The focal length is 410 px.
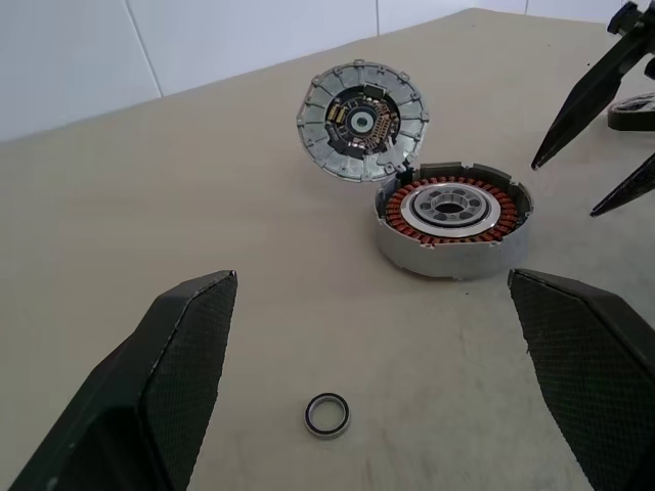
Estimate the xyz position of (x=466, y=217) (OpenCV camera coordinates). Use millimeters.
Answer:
(83, -19, 245)

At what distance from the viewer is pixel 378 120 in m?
0.275

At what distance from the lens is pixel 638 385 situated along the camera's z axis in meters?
0.061

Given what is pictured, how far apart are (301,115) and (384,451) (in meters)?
0.212

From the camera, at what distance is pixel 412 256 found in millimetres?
230

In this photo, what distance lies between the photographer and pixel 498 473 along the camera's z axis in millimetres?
150

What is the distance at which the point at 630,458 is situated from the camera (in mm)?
62

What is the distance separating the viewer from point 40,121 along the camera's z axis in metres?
0.509

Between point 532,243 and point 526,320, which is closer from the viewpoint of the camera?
point 526,320

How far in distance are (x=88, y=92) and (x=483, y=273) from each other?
0.538 metres

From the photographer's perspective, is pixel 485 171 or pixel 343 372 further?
pixel 485 171

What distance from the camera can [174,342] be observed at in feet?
0.218

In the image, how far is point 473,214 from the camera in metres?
0.244

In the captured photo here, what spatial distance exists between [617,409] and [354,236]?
0.209 meters

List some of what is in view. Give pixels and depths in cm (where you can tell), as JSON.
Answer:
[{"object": "flat grey spoked disc", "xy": [361, 121], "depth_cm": 27.6}, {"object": "small black ring", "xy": [328, 415]}]

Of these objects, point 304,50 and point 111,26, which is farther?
point 304,50

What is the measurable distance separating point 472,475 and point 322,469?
57 mm

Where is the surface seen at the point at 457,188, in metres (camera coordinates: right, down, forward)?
(0.084, -0.040, 0.263)
